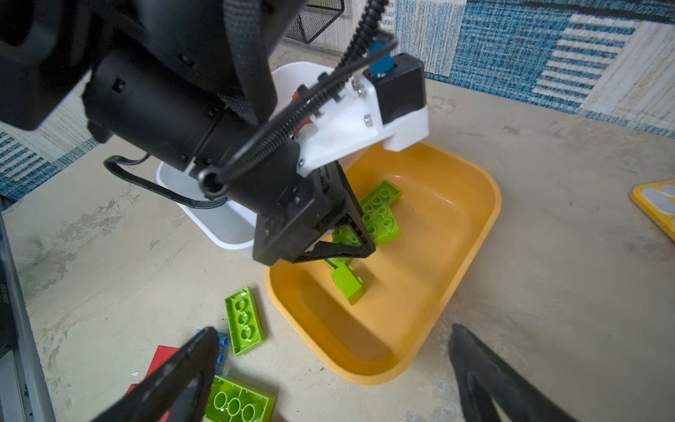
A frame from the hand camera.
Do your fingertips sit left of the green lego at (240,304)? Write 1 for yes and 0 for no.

0

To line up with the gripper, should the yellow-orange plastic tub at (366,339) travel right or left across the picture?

Left

